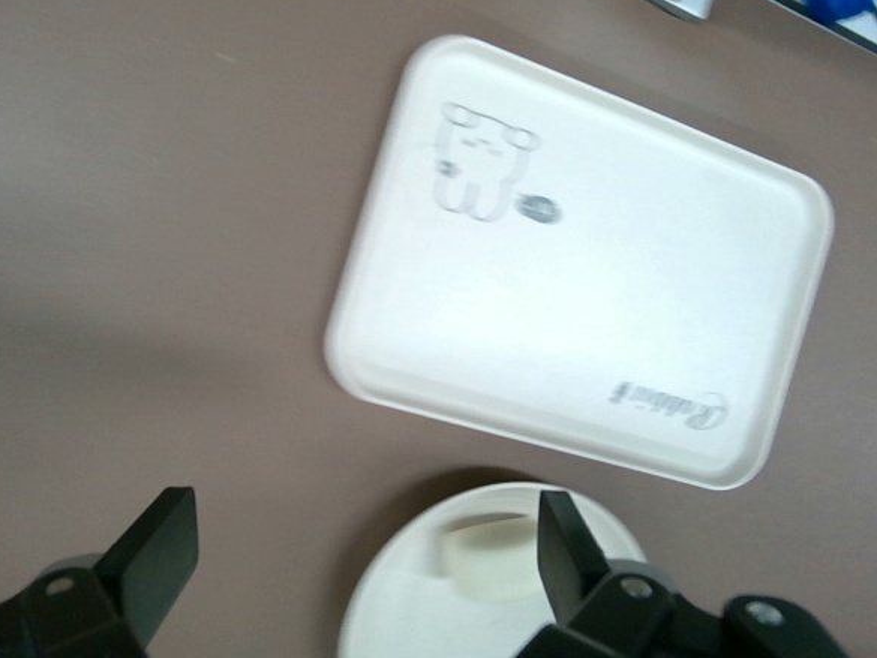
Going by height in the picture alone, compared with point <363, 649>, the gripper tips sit higher.
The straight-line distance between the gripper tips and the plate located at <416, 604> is 22.1 cm.
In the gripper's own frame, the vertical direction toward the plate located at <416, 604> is down.
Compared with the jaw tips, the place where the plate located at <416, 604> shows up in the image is lower.
